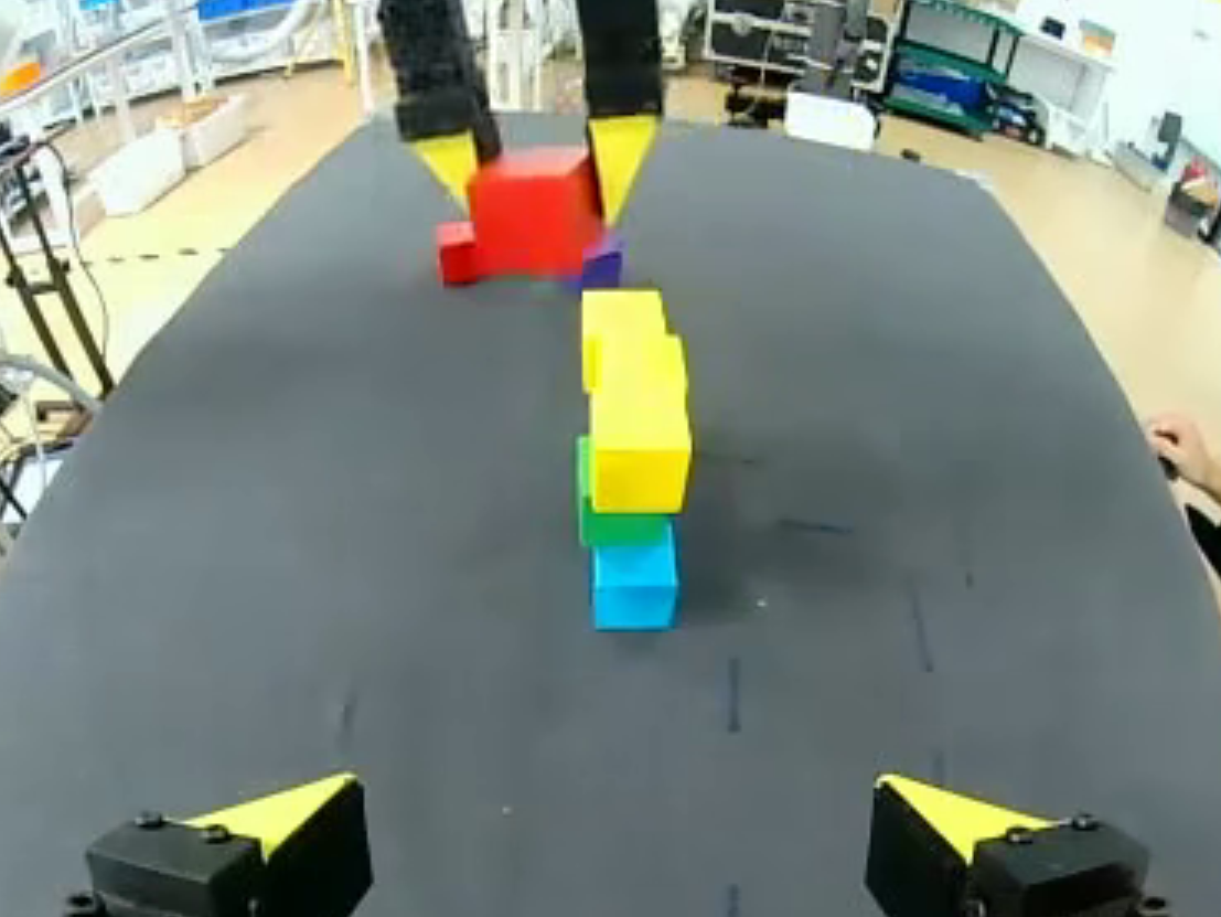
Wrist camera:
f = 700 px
> Estimate the yellow cube @ (640, 432)'s real width, not how big it looks in the image. Answer in mm. Roughly is fine.
approx. 30 millimeters
> How long is the yellow cube @ (640, 432) at its longest point? Answer in mm. Roughly is fine.
approx. 43 millimeters
> what depth is the yellow cube @ (640, 432) at
Answer in mm. Roughly is fine.
approx. 216 millimeters
